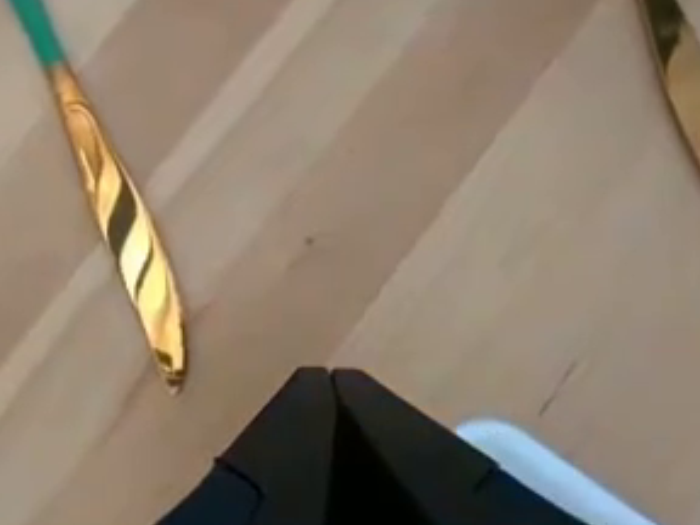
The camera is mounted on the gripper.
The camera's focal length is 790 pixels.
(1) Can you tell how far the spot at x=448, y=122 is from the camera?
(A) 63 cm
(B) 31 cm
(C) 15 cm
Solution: B
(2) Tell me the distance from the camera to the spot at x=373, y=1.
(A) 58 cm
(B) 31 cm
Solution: B
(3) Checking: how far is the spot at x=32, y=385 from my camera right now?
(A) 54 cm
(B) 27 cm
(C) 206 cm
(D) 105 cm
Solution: B
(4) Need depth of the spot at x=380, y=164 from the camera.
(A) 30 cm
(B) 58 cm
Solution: A
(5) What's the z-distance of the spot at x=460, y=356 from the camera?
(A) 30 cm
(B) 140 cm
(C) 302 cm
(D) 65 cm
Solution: A
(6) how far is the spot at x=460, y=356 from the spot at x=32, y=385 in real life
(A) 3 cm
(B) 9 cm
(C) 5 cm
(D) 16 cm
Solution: D
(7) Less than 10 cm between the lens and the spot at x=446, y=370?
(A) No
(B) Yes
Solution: A
